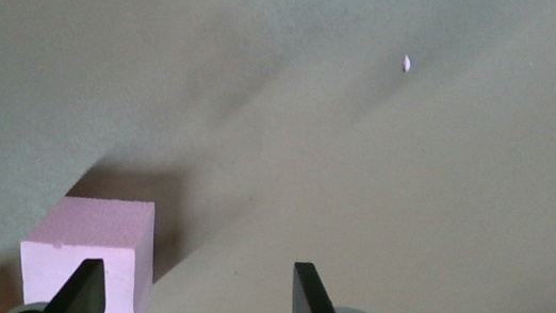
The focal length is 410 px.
axial distance tip to the pink block at (60,270) (centimetres):
5
the pink block at (60,270) left or right of hand:
left
